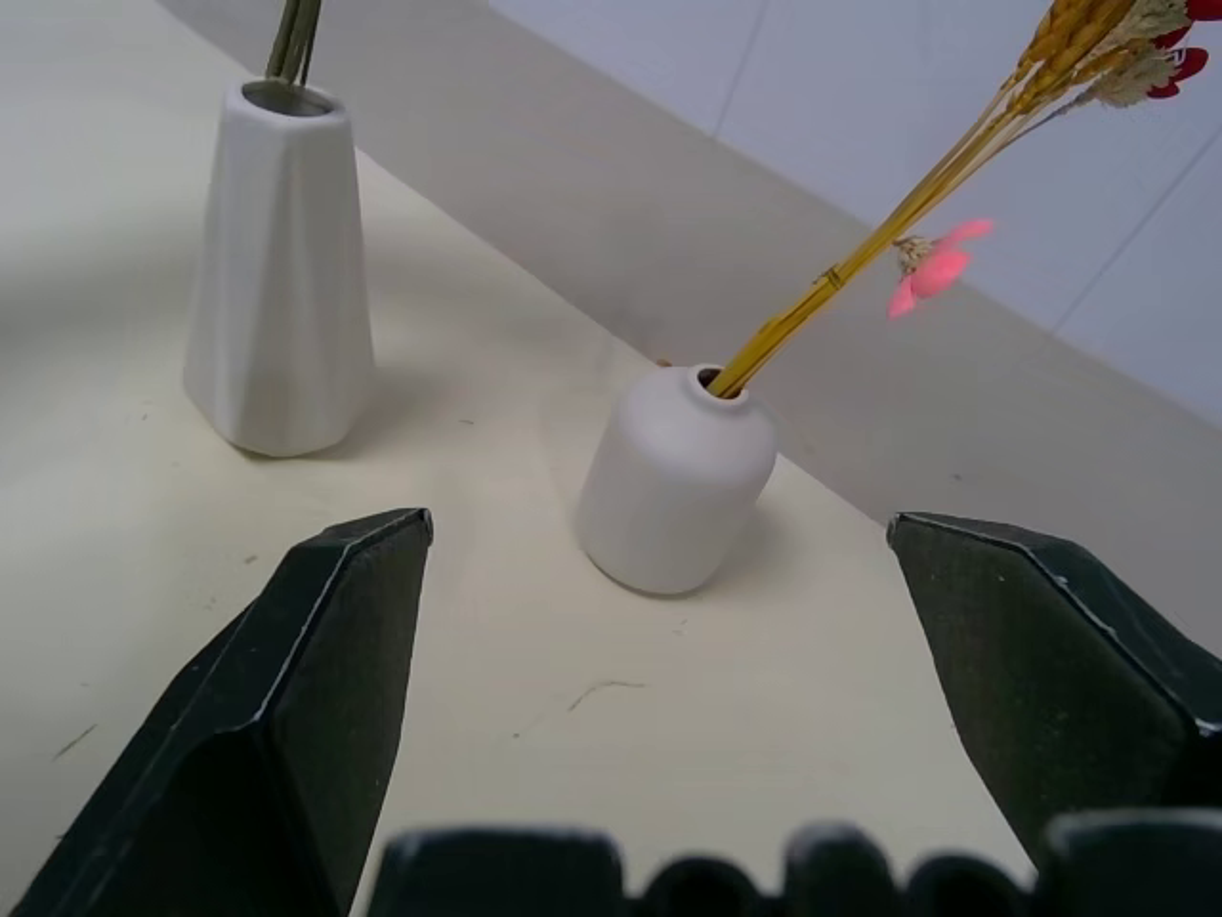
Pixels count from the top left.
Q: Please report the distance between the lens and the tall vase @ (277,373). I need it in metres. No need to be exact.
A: 0.30 metres.
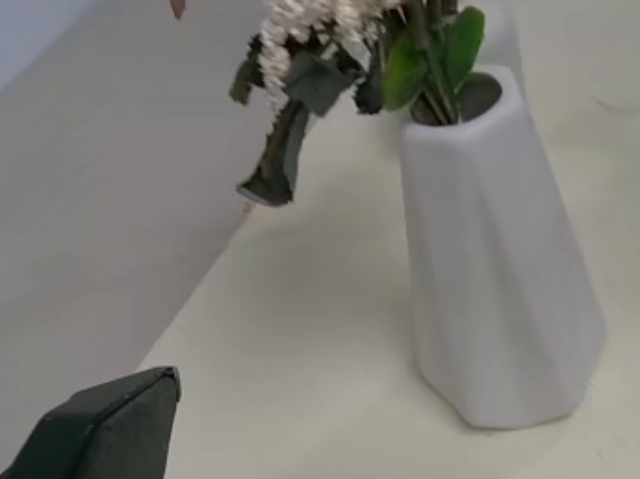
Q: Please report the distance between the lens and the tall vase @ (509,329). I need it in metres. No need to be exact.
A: 0.26 metres.
